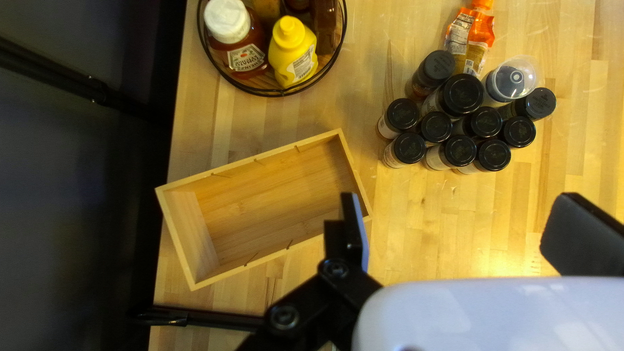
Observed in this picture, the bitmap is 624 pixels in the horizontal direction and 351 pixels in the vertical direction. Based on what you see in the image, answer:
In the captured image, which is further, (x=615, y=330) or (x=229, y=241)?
(x=229, y=241)

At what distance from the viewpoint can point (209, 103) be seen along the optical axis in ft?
1.935

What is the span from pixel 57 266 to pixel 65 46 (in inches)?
14.13

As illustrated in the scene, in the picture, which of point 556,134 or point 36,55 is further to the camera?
point 556,134

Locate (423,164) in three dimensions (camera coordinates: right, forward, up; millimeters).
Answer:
(190, 572, 30)

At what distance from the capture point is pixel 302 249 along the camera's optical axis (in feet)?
1.885

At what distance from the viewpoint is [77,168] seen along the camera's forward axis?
0.583m

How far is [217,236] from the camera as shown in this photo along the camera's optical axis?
57.1 cm

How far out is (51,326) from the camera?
546 millimetres

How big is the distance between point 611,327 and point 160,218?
2.912 ft

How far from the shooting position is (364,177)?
57.6 centimetres

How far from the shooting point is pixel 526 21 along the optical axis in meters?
0.576

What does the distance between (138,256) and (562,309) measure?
0.834 metres

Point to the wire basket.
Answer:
(280, 93)

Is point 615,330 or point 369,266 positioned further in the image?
point 369,266

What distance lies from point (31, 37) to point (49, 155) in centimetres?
17.3

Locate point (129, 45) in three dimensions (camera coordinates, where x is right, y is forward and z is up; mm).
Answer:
(-375, 707, 283)

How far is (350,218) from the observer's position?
0.124 meters
